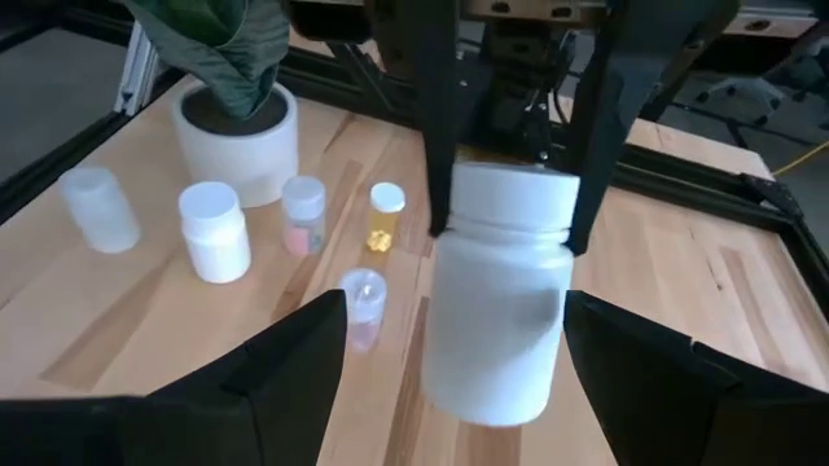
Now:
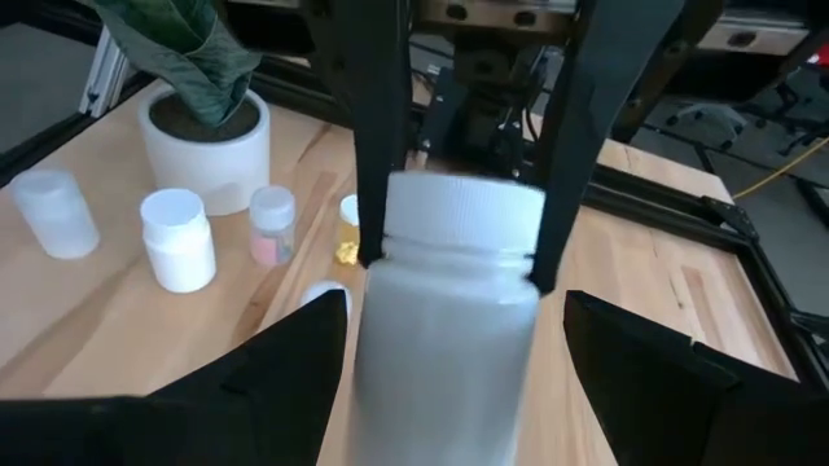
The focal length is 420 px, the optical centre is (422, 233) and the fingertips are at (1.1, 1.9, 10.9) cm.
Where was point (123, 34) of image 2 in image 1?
[156, 31]
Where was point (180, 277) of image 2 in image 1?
[218, 268]
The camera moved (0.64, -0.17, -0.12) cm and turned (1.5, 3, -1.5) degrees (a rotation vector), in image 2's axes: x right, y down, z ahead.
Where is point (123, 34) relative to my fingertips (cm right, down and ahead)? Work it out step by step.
Same point in image 1: (156, 31)
Lens distortion: small
Without the rotation = (156, 31) rotated by (-1.5, -3, 1.5) degrees = (133, 30)
Shift in x = 133 − 123 = 10 px
Pixels from centre = 133 − 422 = -289 px
Depth = (focal length × move right − pixels from centre × move ahead) / shift = (420 × 0.64 − (-289) × (-0.12)) / 10 = (268.8 − 34.68) / 10 = 234.12 / 10 = 23.4 cm
Right of the camera ≈ -16.9 cm
Down from the camera ≈ -11.2 cm
From the fingertips = (right, down, depth) − fingertips = (-16.9, -11.2, 23.4) − (1.1, 1.9, 10.9) = (-18.0, -13.1, 12.5) cm
If I closed now, would that point be between the fingertips? no
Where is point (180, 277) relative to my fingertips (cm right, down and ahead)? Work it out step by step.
Same point in image 1: (218, 268)
Lens distortion: small
Without the rotation = (218, 268) rotated by (-1.5, -3, 1.5) degrees = (189, 274)
Shift in x = 189 − 180 = 9 px, too small to triangulate
Estimated depth ≈ 29.2 cm
Right of the camera ≈ -17.0 cm
Down from the camera ≈ 3.1 cm
From the fingertips = (right, down, depth) − fingertips = (-17.0, 3.1, 29.2) − (1.1, 1.9, 10.9) = (-18.1, 1.2, 18.3) cm
If I closed now, would that point be between the fingertips? no
